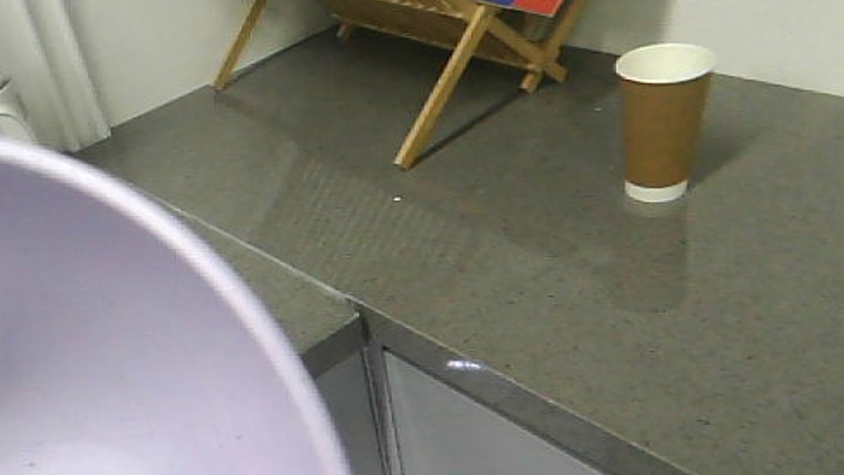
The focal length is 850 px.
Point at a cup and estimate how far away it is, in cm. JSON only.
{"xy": [665, 78], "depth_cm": 85.6}
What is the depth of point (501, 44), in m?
1.061
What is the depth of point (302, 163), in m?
1.078
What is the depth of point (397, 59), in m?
1.298
